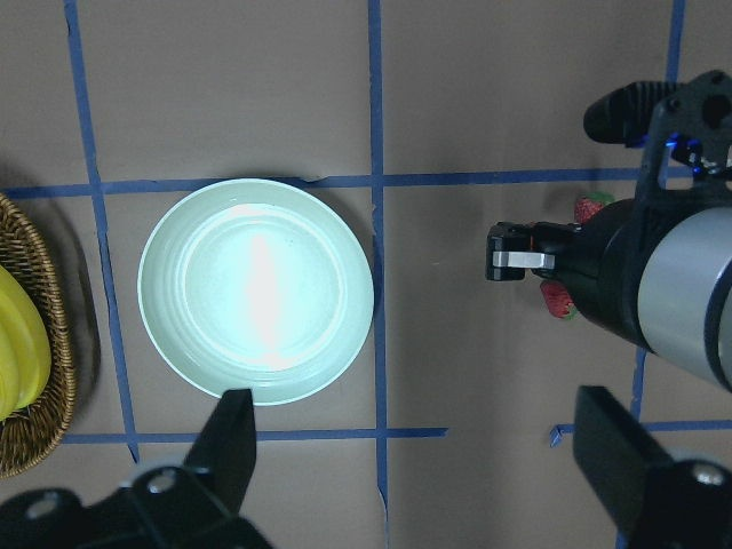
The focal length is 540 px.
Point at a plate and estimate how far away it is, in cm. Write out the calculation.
Position in the image: (255, 285)
Opposite edges: (140, 268), (371, 313)
Size in the image = sqrt((371 - 140)^2 + (313 - 268)^2) = 235 px
True size ≈ 19.6 cm
Depth = focal length * true size / size in the image = 540 * 19.6 / 235 = 45.0 cm
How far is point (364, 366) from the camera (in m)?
0.488
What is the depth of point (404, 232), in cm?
45.9
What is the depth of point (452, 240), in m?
0.461
